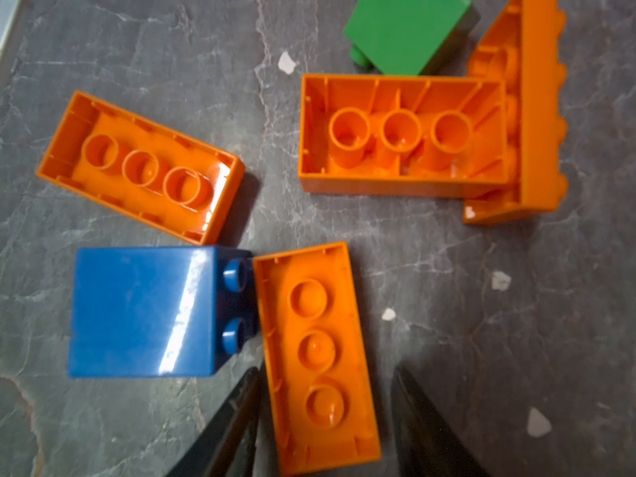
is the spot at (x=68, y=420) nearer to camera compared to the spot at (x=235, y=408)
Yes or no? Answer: No
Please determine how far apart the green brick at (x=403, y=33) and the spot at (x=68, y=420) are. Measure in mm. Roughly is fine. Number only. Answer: 175
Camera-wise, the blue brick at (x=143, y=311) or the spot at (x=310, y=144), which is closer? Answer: blue brick at (x=143, y=311)
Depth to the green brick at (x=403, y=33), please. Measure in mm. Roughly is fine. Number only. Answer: 86
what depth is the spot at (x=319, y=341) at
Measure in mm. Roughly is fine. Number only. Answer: 93
